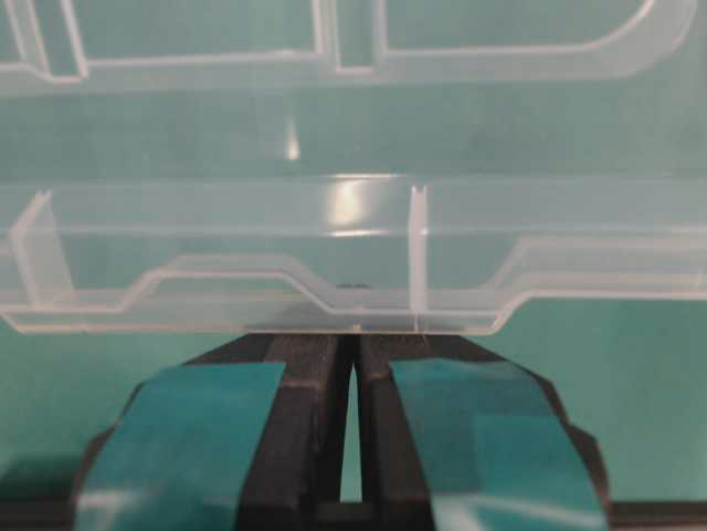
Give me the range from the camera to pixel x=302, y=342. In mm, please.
105
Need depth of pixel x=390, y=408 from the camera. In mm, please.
82
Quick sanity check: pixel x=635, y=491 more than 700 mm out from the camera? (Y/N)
N
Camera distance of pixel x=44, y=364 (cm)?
32.1
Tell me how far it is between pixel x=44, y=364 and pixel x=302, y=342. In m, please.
0.254
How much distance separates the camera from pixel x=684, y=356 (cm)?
33.9
